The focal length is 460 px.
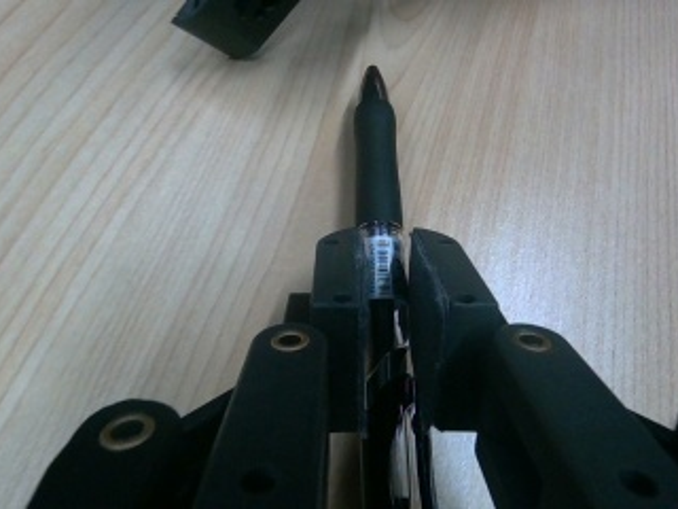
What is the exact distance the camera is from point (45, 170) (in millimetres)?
128

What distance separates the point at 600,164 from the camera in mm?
139

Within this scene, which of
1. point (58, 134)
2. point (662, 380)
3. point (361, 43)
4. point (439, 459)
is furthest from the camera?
point (361, 43)

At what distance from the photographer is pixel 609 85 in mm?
154

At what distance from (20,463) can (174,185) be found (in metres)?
0.074

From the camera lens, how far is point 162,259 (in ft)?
0.385

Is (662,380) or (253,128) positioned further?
(253,128)

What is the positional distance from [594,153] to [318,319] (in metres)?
0.112

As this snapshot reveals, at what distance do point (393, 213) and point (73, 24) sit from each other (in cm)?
13.4

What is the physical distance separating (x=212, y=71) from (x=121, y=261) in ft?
0.229

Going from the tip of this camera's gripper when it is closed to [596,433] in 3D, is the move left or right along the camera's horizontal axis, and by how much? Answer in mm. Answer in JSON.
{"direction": "right", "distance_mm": 20}

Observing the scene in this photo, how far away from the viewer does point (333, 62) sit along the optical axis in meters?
0.152

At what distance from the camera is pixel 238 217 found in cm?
12.4

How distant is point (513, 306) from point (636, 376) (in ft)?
0.108

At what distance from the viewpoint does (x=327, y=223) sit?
123 millimetres

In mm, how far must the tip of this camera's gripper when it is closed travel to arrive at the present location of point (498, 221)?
40

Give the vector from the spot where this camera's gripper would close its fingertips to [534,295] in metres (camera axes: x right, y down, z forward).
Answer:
(0.040, 0.004, 0.006)

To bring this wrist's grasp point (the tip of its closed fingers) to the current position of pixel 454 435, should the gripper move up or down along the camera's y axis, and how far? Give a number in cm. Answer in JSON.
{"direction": "down", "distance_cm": 2.8}

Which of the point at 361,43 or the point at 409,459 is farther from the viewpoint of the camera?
the point at 361,43

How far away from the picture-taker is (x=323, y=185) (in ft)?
0.426

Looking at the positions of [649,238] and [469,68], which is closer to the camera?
[649,238]

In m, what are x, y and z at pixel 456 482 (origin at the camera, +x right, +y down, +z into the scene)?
(0.022, 0.042, 0.085)

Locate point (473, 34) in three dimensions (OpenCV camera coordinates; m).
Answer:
(0.048, -0.078, 0.161)

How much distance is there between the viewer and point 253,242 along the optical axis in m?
0.121

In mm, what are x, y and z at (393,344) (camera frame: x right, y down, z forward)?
(11, 18, 94)

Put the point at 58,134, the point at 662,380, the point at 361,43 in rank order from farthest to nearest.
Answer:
1. the point at 361,43
2. the point at 58,134
3. the point at 662,380

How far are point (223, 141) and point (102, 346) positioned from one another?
65 mm
